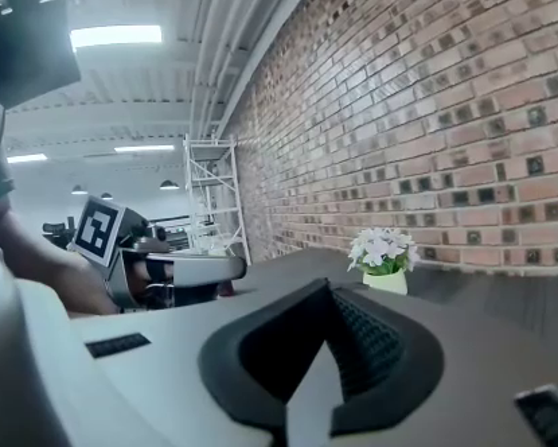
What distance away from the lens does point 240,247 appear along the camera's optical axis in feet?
9.72

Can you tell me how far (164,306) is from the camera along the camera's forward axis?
0.25 metres

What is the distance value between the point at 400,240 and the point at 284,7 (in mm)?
1773

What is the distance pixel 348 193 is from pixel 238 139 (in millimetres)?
2020

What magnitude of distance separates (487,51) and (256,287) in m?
1.10

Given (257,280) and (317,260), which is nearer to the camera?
(257,280)

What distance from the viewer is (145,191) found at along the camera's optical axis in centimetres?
420.2

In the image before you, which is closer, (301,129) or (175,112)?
(301,129)

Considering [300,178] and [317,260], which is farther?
[300,178]

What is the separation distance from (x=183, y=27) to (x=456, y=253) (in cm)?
293.5

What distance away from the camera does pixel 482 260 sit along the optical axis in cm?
42.3

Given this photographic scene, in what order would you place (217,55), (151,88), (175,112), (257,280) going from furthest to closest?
(175,112) > (151,88) > (217,55) > (257,280)

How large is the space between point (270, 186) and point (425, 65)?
1.43m

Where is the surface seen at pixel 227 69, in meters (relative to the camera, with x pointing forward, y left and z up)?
(2.007, 0.699, 1.774)

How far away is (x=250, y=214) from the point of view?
244.4cm

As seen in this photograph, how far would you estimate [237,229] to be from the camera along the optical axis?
9.960ft

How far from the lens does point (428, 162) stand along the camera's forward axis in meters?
0.51

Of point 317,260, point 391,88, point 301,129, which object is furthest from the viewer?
point 301,129

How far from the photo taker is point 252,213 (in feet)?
7.80

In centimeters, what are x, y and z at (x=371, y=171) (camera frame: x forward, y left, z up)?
(73.5, -36.9, 20.0)

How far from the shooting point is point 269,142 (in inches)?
62.53

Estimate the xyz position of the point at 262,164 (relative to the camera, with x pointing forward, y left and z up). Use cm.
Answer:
(180.9, 15.7, 52.2)

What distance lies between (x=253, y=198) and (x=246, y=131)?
75.2 centimetres
